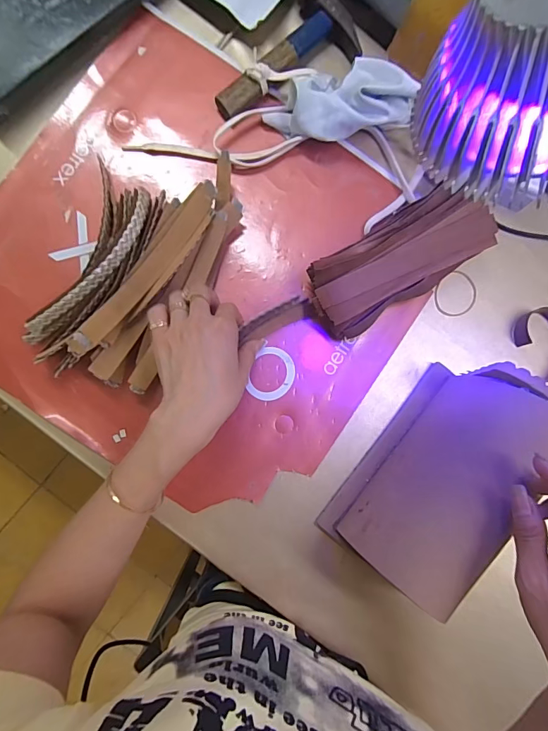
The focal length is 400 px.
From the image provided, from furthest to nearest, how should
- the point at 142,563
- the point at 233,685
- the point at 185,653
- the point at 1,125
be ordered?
the point at 142,563, the point at 1,125, the point at 185,653, the point at 233,685

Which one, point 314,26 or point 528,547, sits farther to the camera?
point 314,26

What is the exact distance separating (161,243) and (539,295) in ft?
1.310

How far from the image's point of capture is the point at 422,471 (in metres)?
0.348

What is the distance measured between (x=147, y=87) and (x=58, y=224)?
0.553 ft

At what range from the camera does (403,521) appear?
0.314 meters

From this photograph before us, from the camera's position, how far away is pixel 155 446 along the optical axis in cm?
31.1

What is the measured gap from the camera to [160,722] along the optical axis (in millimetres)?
170

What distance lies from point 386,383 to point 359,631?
0.253 meters

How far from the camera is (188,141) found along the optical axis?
438 millimetres

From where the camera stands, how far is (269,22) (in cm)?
45.2

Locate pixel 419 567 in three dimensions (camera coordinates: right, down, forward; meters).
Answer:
(0.111, 0.154, 0.288)

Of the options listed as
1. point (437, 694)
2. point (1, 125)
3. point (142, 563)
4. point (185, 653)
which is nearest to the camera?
point (185, 653)

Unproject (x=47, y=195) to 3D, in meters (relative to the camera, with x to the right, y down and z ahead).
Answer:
(-0.225, -0.166, 0.427)

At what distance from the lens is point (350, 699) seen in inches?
9.10

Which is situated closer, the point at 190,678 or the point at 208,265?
the point at 190,678

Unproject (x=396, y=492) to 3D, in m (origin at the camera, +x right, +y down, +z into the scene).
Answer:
(0.110, 0.116, 0.349)

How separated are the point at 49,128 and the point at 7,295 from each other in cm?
17.3

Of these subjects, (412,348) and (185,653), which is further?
(412,348)

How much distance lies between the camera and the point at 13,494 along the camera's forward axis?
1.102 metres

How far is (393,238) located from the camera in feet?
1.267

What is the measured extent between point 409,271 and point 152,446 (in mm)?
281

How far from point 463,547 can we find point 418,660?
0.649ft
